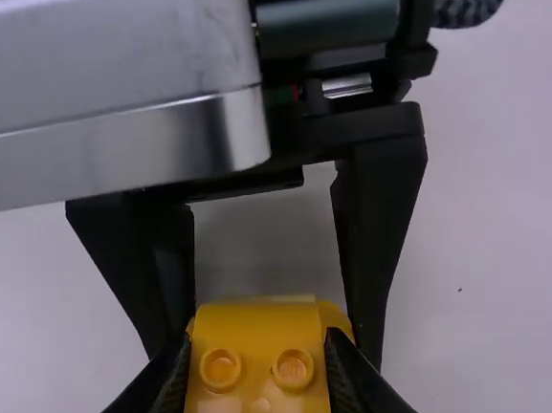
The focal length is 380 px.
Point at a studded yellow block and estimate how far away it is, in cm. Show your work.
Position in the image: (258, 384)
Opposite edges: (190, 368), (324, 368)
Apparent size = 324 − 190 = 134 px
Actual size ≈ 3.1 cm
Depth = focal length × actual size / apparent size = 380 × 3.1 / 134 = 8.8 cm
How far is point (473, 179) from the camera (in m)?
0.177
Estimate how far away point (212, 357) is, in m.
0.086
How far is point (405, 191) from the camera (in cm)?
9.8
